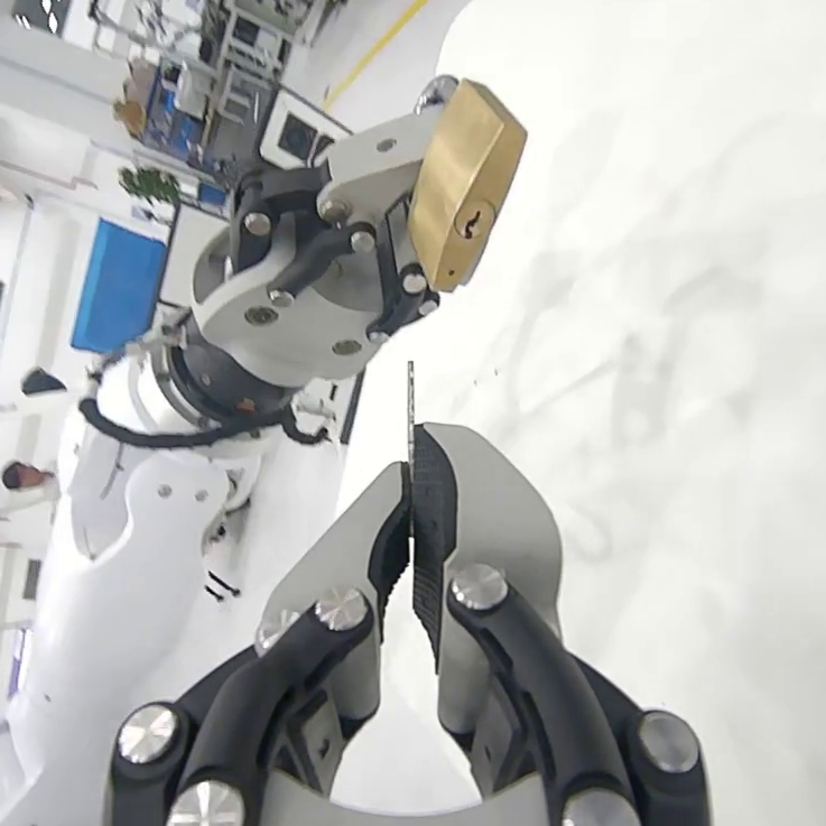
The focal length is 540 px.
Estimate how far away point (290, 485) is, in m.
3.062
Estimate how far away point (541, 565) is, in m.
0.105
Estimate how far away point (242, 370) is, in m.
0.248
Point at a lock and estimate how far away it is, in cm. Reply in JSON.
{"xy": [464, 185], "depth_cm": 16.0}
